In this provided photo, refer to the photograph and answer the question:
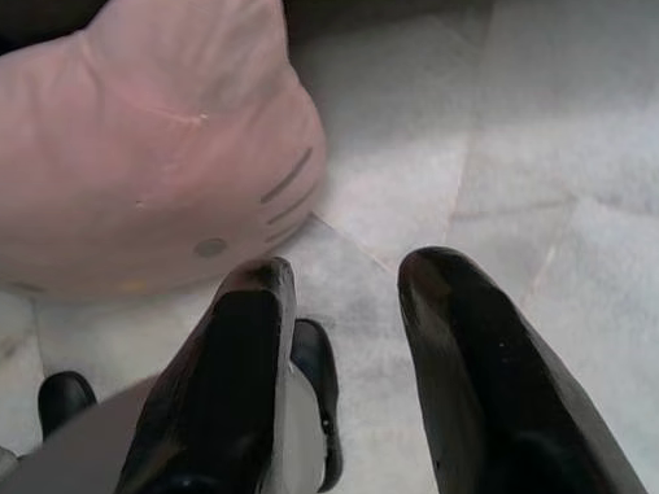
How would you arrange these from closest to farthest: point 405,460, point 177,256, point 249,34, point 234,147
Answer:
point 249,34
point 234,147
point 177,256
point 405,460

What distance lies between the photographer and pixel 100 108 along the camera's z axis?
1.170ft

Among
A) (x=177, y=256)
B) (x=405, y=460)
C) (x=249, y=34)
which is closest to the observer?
(x=249, y=34)

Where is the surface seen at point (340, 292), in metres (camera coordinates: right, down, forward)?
(0.012, 0.054, 0.635)

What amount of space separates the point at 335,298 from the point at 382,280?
60mm

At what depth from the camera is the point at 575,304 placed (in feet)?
2.048

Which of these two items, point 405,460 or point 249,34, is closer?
point 249,34

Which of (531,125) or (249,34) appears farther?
(531,125)

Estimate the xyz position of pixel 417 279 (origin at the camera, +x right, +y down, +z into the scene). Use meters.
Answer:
(0.015, 0.006, 0.092)

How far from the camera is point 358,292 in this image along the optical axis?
634mm

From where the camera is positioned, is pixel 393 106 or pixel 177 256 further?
pixel 393 106

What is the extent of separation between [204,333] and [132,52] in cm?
32.6

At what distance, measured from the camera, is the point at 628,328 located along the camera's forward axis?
2.037 ft

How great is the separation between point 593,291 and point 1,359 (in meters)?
0.727

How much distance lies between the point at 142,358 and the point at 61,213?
0.292 m

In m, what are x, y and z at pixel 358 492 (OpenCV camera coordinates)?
(0.033, 0.284, 0.620)

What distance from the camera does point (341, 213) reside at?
0.642 meters

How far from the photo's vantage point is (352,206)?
643mm

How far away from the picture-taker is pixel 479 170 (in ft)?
2.101

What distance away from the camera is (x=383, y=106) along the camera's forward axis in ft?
2.143

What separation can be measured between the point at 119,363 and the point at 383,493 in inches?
13.78

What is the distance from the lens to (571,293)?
62.5 cm

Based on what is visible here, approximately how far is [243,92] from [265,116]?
0.119ft
